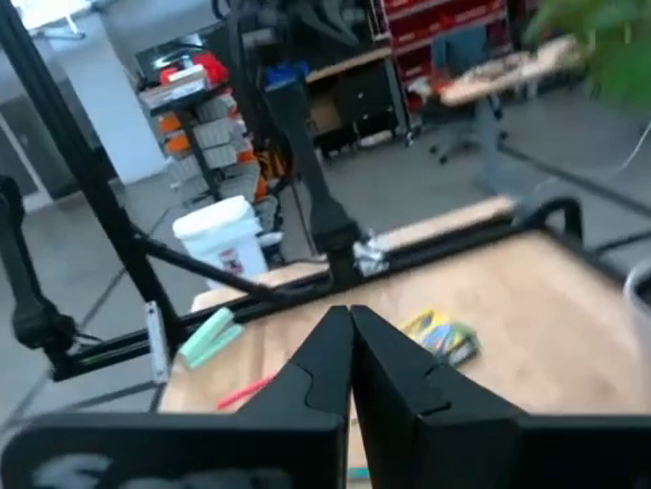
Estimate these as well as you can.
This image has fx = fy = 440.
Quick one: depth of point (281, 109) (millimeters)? 772mm
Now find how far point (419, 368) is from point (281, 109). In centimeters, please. 75.2cm
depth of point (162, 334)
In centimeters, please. 80.2cm
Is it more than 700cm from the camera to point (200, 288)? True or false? false
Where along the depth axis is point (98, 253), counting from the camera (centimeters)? 432.5cm
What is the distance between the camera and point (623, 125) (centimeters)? 332.7cm
